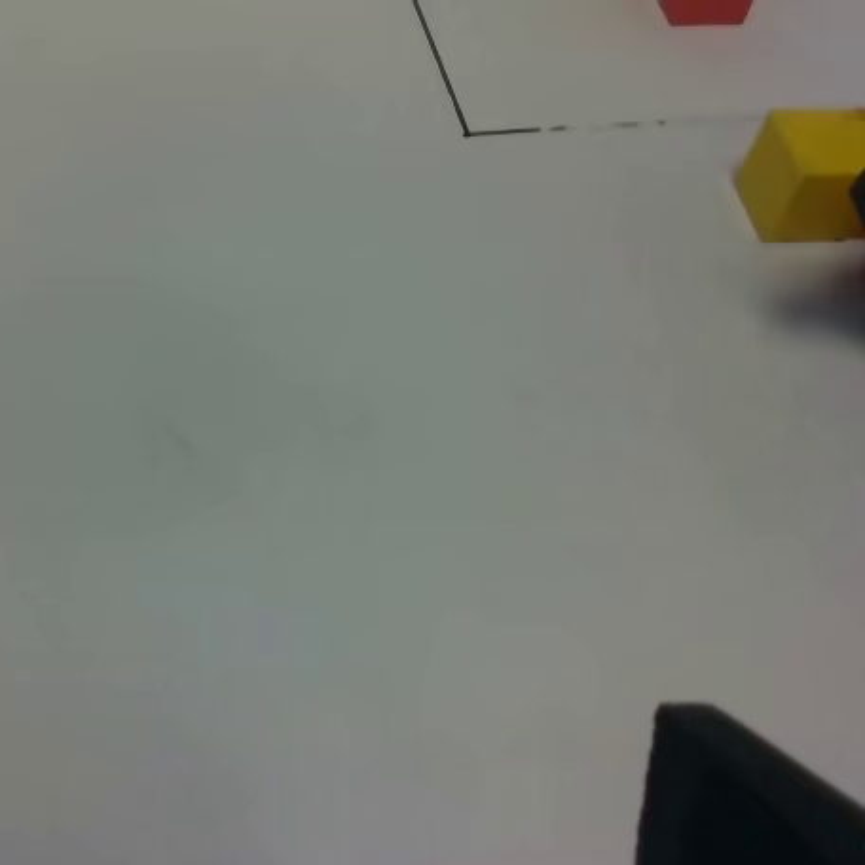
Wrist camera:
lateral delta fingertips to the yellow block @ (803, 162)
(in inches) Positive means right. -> 8.4
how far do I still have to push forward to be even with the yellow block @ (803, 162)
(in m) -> 0.373
